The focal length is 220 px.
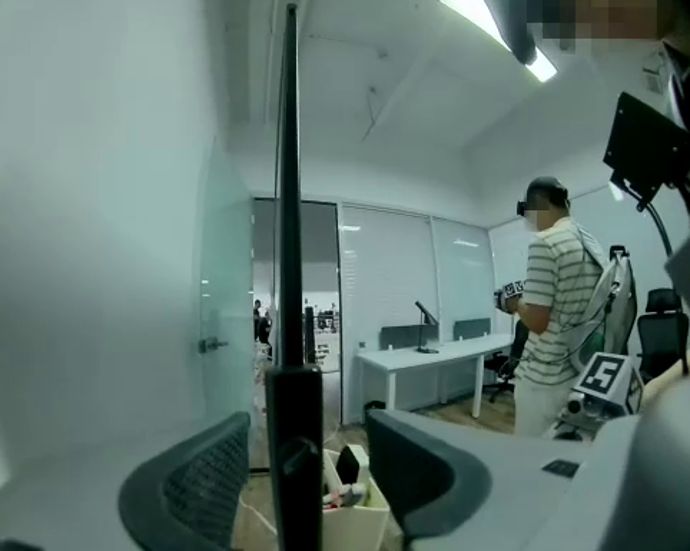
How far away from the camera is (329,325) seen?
6.709 ft

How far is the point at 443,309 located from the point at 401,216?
1.145 metres

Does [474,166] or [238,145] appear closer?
[238,145]

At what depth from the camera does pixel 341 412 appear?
187.4 cm

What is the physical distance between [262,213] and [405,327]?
6.064 feet

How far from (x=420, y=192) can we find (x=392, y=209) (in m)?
0.506

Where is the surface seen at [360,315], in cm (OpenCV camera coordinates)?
(15.2, 38.9, 209.7)

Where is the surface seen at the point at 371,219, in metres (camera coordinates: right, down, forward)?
(0.285, -0.596, 2.321)

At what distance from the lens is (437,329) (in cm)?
228.7

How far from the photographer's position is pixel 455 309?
246.3 cm

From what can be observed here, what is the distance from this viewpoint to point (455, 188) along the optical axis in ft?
9.107

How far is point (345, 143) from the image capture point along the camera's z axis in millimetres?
2389

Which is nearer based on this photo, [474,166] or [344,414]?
[344,414]

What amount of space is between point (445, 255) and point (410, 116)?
166.5 cm

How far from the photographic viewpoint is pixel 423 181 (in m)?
2.631

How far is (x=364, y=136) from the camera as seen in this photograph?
244.7 centimetres
